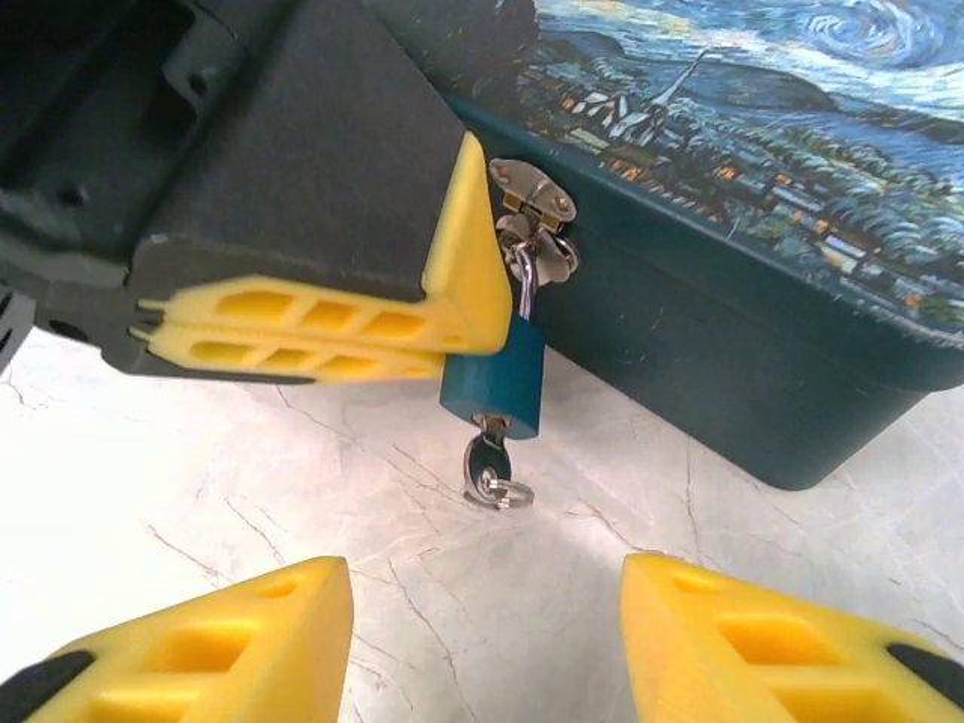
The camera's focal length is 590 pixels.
the closed box at x=723, y=354 lateral displacement from the gripper axis:
Right: 5.3 cm.
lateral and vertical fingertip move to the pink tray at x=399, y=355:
No pink tray visible.
